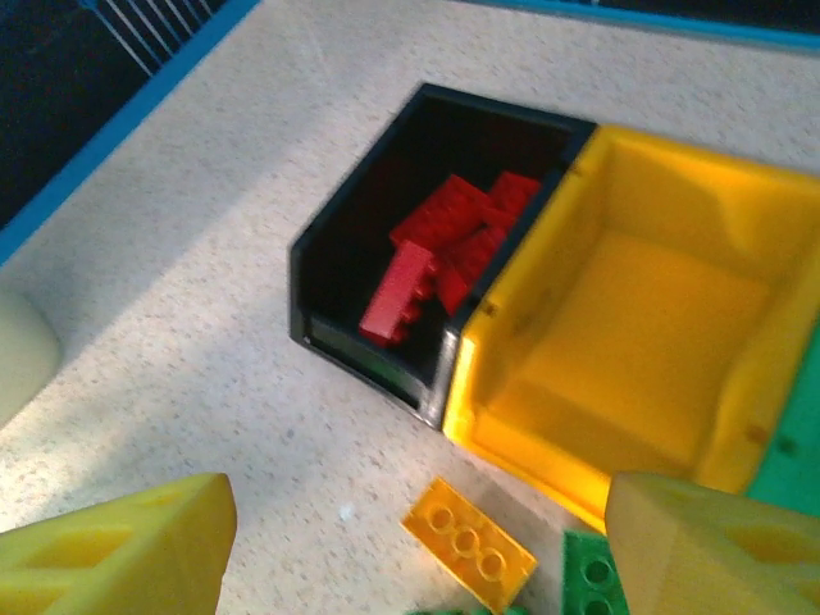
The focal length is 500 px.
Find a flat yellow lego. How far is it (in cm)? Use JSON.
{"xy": [467, 546], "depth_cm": 24.7}
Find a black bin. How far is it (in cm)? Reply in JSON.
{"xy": [345, 276], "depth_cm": 32.6}
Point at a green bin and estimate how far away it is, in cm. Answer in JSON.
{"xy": [789, 449], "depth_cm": 17.6}
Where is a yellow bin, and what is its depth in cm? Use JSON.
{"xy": [641, 335], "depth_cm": 28.5}
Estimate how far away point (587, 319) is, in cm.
29.8
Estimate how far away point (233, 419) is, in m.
0.341
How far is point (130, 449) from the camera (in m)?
0.355
